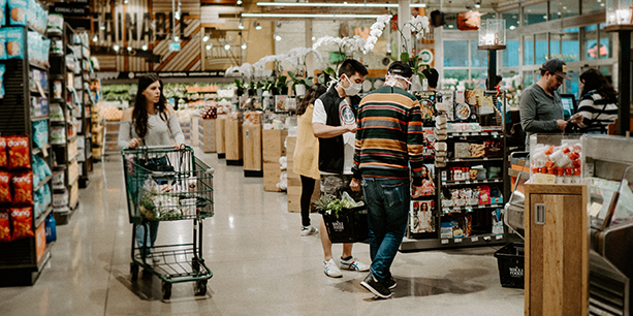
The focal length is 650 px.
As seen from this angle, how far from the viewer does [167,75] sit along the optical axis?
23157mm

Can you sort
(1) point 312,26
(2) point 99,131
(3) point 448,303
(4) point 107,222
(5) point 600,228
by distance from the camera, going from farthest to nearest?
(1) point 312,26, (2) point 99,131, (4) point 107,222, (3) point 448,303, (5) point 600,228

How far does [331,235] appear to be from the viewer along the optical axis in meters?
5.25

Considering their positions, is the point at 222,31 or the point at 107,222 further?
the point at 222,31

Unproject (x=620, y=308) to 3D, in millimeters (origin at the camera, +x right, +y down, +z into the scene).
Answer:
(1755, 868, 3768)

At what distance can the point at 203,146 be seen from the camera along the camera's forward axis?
690 inches

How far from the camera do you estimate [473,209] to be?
20.0 feet

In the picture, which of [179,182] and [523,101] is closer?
[179,182]

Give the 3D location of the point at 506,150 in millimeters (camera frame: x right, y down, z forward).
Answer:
(1809, -74, 6168)

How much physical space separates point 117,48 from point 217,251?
17032 mm

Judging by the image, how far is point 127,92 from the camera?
77.2ft

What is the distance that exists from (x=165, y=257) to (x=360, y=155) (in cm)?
231

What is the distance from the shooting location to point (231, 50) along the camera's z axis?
1009 inches

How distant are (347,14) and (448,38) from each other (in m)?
7.02

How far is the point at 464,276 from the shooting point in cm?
519

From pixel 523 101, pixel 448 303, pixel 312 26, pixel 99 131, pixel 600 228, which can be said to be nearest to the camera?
pixel 600 228

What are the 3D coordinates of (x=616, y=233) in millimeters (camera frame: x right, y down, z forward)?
(1628, 411, 3523)

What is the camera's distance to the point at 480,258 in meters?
5.73

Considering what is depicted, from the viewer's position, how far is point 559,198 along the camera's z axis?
11.6 feet

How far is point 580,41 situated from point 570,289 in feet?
52.0

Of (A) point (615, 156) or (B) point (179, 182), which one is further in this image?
(B) point (179, 182)

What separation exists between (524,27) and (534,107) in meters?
15.9

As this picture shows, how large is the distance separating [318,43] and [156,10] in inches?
645
